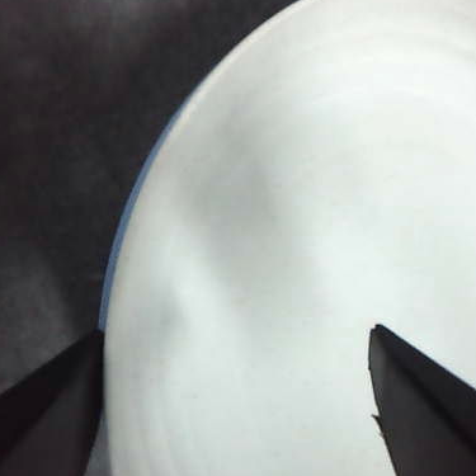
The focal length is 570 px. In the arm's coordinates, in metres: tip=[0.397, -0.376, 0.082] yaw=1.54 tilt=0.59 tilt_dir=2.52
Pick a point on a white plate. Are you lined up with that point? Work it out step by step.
White plate: at (406, 158)
Going straight down, the gripper lands at: (209, 333)
Gap right in the picture ≈ 0.064 m
Gap up in the picture ≈ 0.050 m
Picture right, in the arm's axes = (cos(yaw), sin(yaw)) = (cos(1.54), sin(1.54)) = (0.031, 1.000)
Picture up, in the arm's axes = (-sin(yaw), cos(yaw)) = (-1.000, 0.031)
Move = gap right × picture right + gap up × picture up = 0.064 × (0.031, 1.000) + 0.050 × (-1.000, 0.031) = (-0.048, 0.066) m
Target = tip + move = (0.397, -0.376) + (-0.048, 0.066) = (0.349, -0.310) m
Length of the move = √((-0.048)² + 0.066²) = 0.082 m
Lined up (within 0.02 m)? 0.082 ≥ 0.02, so no
